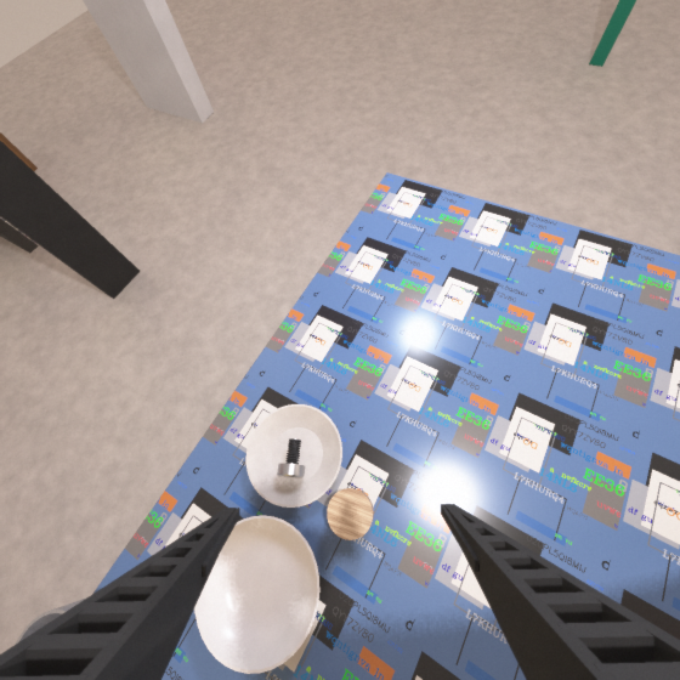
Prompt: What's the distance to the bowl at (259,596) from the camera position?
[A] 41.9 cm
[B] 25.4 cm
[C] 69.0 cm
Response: A

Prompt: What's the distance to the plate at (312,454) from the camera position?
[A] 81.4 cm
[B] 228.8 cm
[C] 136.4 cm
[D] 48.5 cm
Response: D

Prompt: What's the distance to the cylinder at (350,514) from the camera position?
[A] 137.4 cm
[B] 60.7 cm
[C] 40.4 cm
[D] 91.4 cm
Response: C

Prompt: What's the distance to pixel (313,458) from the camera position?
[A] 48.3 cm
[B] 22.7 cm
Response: A

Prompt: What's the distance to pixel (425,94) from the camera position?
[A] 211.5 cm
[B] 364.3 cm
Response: A

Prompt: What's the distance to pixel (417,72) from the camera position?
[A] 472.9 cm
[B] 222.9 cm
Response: B

